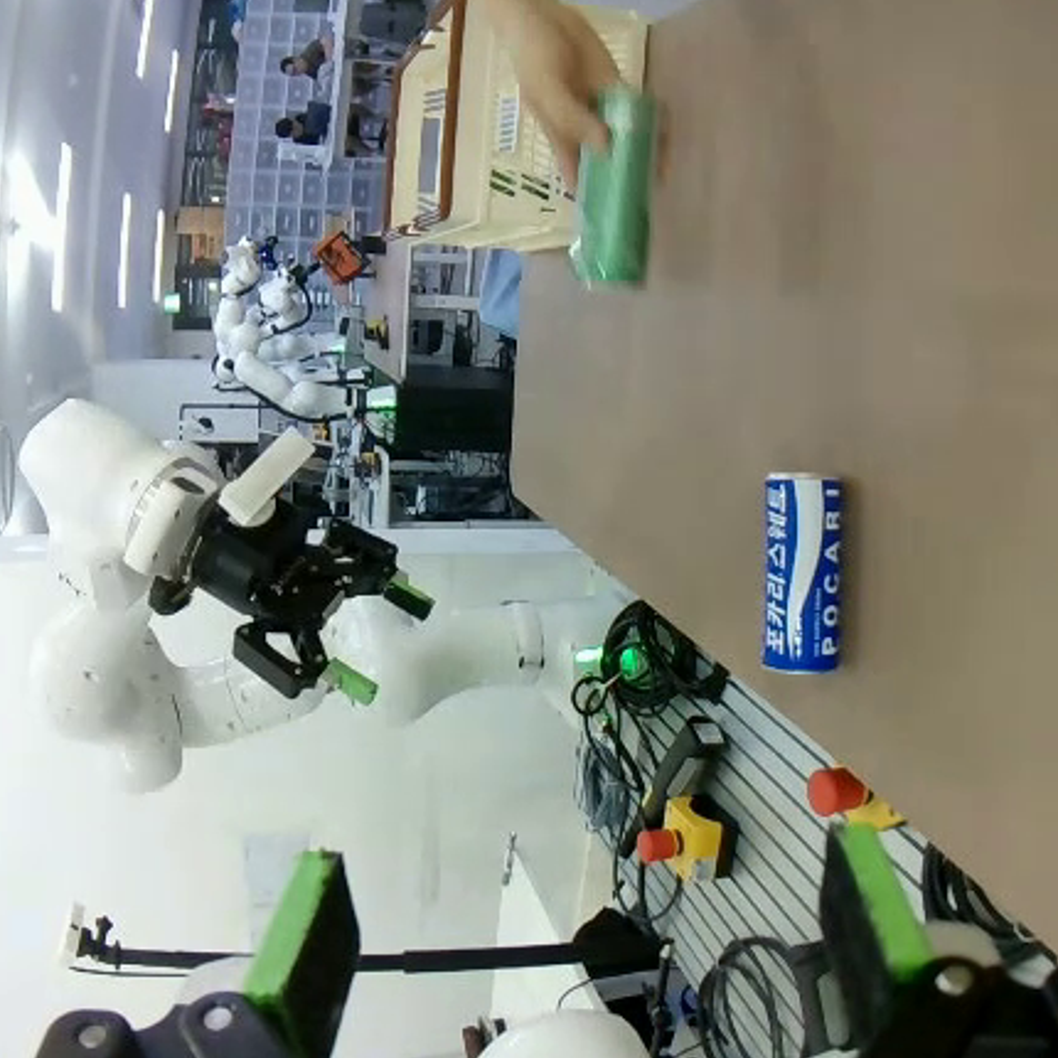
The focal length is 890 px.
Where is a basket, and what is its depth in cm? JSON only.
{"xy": [483, 139], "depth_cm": 78.8}
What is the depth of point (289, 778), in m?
2.017
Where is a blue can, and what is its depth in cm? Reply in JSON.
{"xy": [803, 574], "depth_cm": 56.6}
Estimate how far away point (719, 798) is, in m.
0.985
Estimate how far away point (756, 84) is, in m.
0.632
